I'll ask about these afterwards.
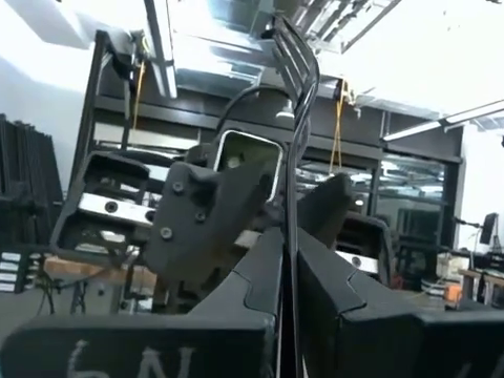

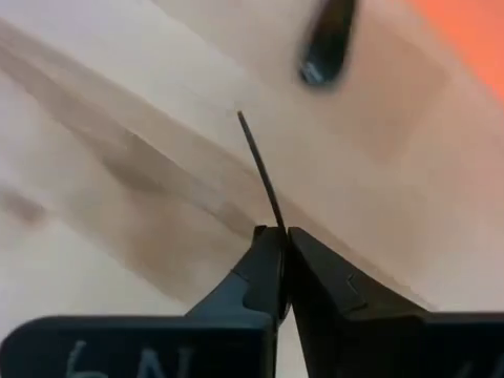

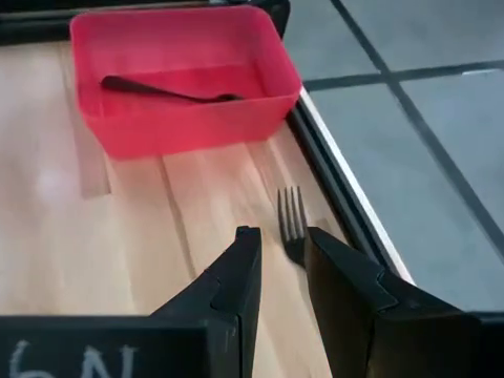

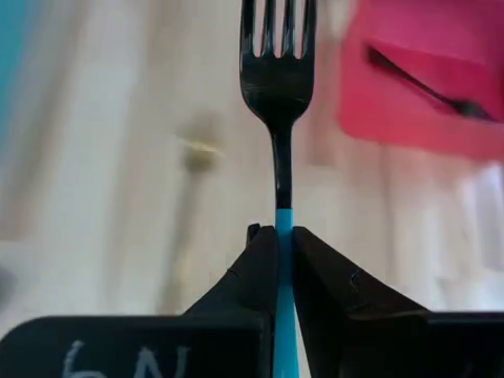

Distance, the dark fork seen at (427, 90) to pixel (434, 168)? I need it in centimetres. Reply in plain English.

It's about 7.8 cm.

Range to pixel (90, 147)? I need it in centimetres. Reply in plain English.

That's 25.7 cm.

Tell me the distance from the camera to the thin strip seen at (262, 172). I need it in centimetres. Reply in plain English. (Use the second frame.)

Depth: 12.9 cm.

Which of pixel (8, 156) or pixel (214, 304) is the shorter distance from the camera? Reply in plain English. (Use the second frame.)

The closer one is pixel (214, 304).

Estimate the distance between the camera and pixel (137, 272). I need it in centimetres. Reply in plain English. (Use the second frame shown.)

Its depth is about 13.3 cm.

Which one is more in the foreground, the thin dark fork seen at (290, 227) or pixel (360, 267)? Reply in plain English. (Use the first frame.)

The thin dark fork seen at (290, 227) is closest.

